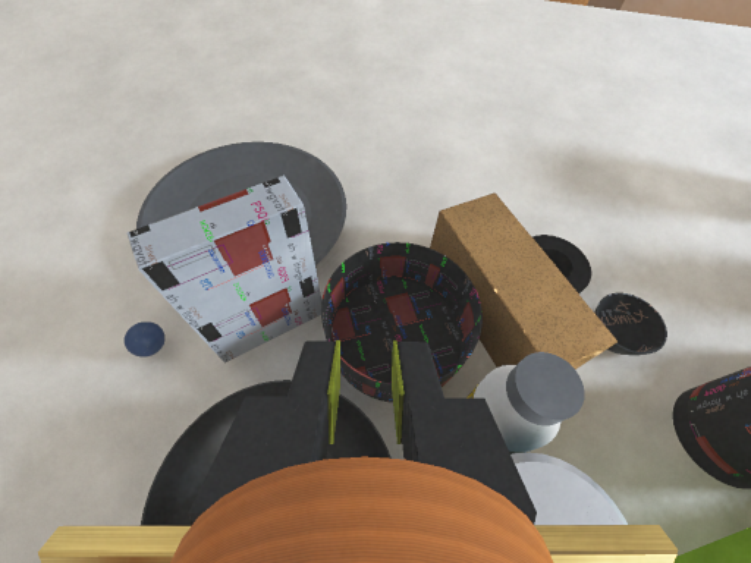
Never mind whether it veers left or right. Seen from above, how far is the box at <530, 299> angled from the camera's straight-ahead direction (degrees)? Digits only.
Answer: 27
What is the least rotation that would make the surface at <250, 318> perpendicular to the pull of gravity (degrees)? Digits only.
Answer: 90
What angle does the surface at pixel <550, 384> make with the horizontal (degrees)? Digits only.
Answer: 0
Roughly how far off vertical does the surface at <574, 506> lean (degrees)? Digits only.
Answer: 90
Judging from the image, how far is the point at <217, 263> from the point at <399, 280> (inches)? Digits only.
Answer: 7
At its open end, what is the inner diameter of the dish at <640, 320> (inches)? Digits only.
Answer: 2
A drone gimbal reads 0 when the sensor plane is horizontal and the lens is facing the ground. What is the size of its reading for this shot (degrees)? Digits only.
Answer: 32
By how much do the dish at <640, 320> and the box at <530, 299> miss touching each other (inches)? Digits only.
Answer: 1
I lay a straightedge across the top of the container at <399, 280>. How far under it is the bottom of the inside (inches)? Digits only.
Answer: 2
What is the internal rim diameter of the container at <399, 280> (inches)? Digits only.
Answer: 4
